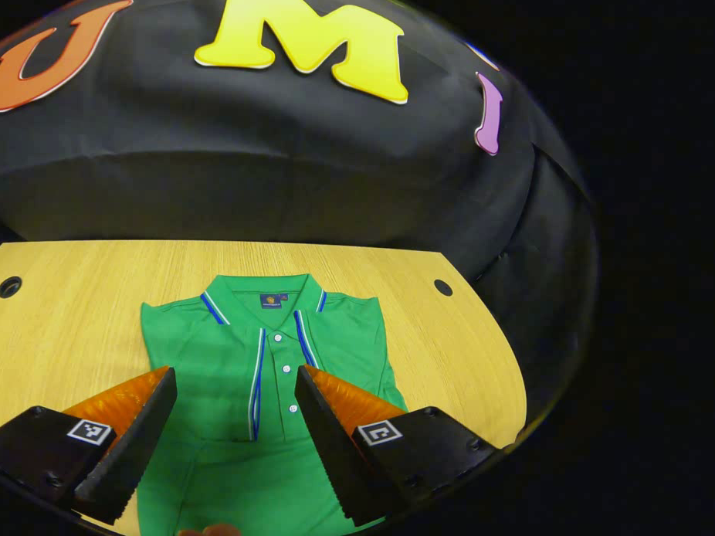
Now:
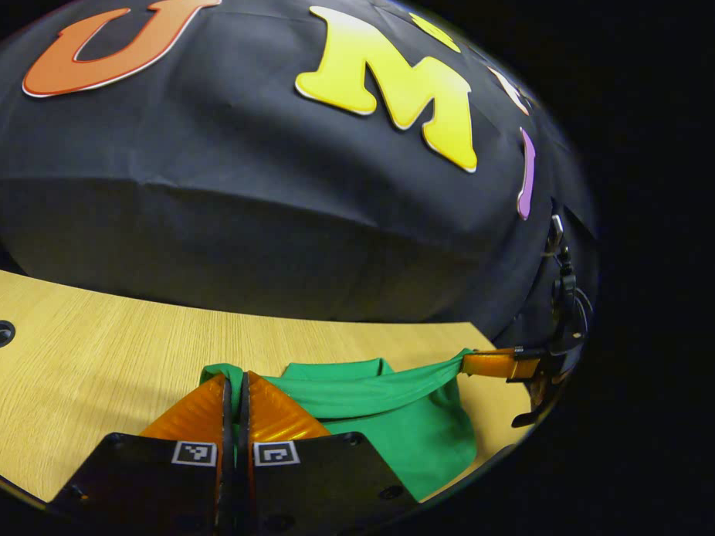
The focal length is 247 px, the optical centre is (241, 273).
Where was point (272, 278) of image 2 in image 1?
[205, 210]
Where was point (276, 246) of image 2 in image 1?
[201, 184]
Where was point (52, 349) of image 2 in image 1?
[49, 287]
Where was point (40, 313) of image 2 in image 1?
[39, 265]
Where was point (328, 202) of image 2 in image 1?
[237, 143]
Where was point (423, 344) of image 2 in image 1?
[366, 264]
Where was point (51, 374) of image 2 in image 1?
[48, 303]
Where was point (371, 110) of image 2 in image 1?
[269, 62]
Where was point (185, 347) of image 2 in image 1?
[140, 269]
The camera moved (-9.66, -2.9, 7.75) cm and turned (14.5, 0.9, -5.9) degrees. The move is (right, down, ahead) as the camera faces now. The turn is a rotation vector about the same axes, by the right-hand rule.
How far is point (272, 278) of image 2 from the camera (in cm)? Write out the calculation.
Same point in image 1: (205, 210)
Lens distortion: too large to triangulate
Estimated depth ≈ 32.0 cm
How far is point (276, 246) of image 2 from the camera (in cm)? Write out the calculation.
Same point in image 1: (201, 184)
Lens distortion: too large to triangulate
Estimated depth ≈ 29.6 cm
